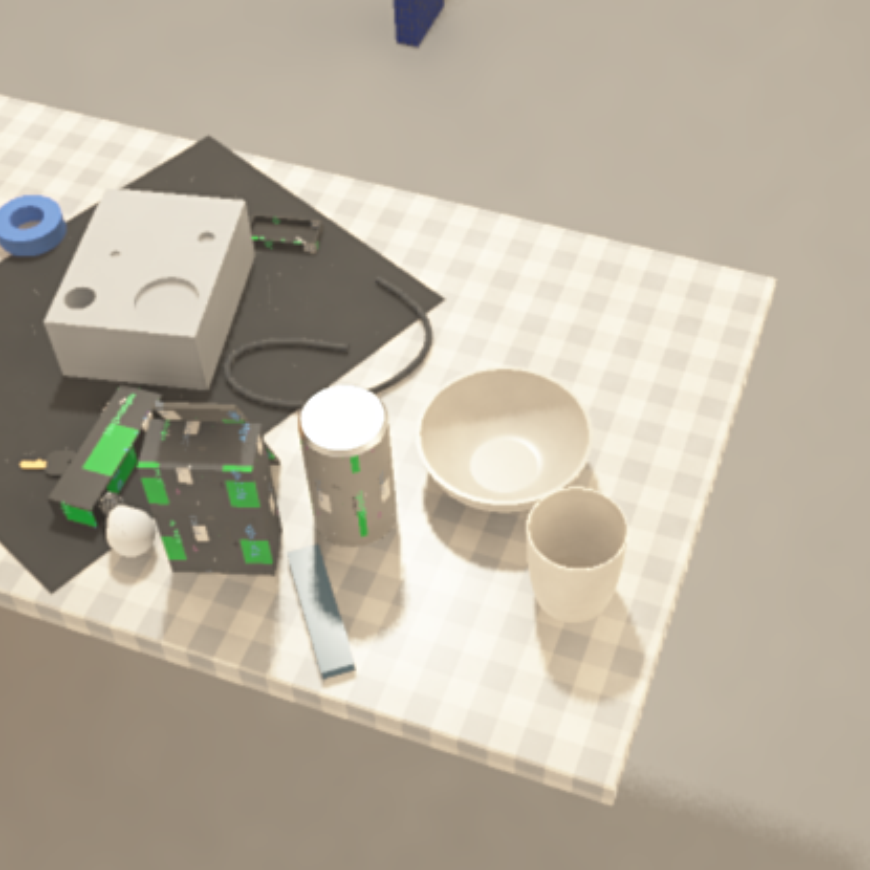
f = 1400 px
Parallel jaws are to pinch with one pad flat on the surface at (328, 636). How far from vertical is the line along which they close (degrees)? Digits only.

0

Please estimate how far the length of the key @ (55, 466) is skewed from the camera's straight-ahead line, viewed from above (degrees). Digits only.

88

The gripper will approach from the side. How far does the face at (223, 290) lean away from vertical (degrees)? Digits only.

2

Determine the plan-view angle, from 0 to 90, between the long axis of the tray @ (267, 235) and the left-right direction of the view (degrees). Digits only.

9

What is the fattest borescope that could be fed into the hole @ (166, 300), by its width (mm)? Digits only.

54

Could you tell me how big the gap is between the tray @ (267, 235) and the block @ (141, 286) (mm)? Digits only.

11

